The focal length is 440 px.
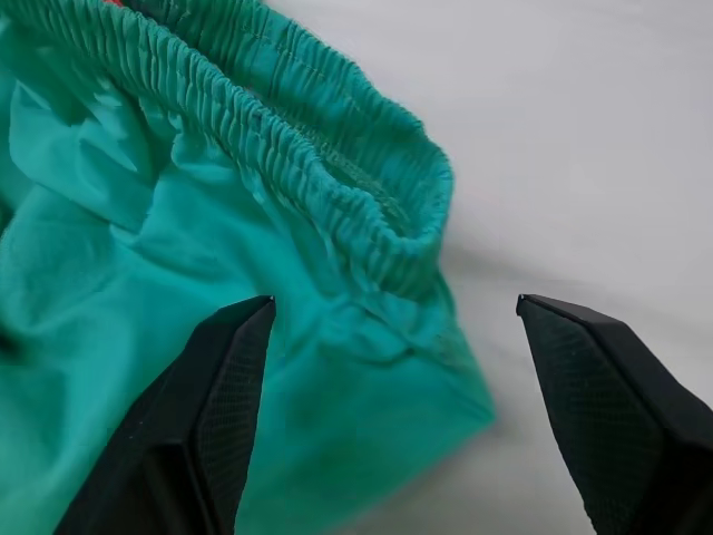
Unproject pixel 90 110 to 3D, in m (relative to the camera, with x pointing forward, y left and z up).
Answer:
(0.135, 0.081, 0.049)

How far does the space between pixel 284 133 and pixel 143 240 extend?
6.0 centimetres

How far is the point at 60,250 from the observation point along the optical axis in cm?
13.4

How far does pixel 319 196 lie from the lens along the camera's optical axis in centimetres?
10.6

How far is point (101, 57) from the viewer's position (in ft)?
0.409

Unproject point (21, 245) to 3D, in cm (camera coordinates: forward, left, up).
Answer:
(13.0, 9.8, 0.6)

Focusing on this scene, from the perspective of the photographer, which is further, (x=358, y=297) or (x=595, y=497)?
(x=358, y=297)

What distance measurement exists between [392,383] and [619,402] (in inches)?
2.34

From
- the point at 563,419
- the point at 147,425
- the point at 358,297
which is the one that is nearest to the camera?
the point at 147,425

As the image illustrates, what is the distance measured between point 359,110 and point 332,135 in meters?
0.011

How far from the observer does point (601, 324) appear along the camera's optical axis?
0.250 feet

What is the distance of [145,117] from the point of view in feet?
0.436

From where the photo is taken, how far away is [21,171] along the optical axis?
5.43 inches

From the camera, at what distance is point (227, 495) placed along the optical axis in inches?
2.71

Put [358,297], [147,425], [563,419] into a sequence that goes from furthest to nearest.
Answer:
[358,297]
[563,419]
[147,425]

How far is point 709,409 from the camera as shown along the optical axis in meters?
0.060

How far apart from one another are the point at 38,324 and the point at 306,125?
3.81 inches

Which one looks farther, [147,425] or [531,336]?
[531,336]

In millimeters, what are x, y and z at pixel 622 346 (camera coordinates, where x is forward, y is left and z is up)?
(71, -44, -13)

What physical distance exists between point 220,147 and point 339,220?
4.3cm

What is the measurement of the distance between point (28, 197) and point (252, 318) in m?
0.101

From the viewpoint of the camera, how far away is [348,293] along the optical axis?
0.117 metres
